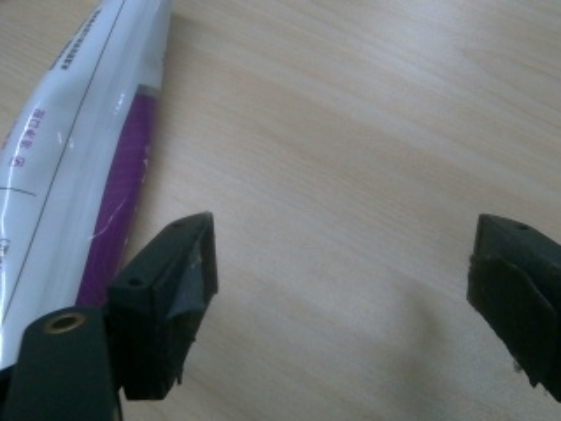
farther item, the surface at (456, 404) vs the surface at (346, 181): The surface at (346, 181)
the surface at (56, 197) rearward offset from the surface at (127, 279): 44 mm
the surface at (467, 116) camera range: 155 mm
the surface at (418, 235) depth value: 131 mm
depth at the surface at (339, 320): 119 mm
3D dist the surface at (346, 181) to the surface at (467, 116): 63 mm
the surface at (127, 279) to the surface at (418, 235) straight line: 99 mm
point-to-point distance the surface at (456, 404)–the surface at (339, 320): 42 mm
